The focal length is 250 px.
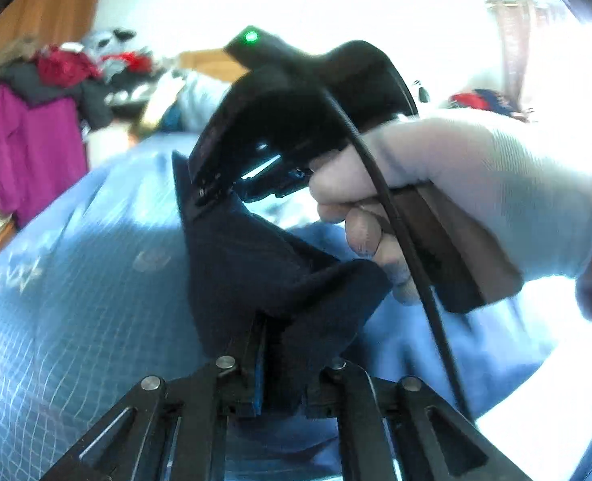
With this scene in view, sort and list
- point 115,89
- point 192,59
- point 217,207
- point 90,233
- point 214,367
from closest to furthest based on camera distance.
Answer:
point 214,367 → point 217,207 → point 90,233 → point 115,89 → point 192,59

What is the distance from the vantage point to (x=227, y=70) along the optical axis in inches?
49.81

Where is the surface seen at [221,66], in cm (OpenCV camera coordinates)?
(-45.5, -112.6, 125.2)

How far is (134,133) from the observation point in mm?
951

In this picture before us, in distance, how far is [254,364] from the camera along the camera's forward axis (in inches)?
3.02

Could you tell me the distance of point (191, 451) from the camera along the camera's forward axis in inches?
1.51

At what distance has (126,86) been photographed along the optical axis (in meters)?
0.876

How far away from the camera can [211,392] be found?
6.2cm

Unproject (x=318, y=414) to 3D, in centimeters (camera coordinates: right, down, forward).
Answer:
(0.8, 5.7, 6.7)

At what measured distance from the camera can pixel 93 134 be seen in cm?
78.5

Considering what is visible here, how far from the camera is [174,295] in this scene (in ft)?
0.592

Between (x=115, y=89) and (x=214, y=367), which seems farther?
(x=115, y=89)

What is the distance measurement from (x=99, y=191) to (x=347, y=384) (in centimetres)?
51.2

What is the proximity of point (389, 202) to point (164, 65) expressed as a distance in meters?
1.715

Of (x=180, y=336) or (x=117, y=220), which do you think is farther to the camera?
(x=117, y=220)

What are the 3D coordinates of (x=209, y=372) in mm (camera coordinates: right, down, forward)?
(-29, 44, 71)

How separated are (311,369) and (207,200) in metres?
0.123

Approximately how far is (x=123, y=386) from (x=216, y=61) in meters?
1.737

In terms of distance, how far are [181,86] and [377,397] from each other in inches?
54.95

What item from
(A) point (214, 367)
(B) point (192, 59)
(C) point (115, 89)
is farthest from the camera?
(B) point (192, 59)

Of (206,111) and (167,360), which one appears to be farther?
(206,111)

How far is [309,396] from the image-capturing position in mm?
69

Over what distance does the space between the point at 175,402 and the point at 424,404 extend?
76 mm
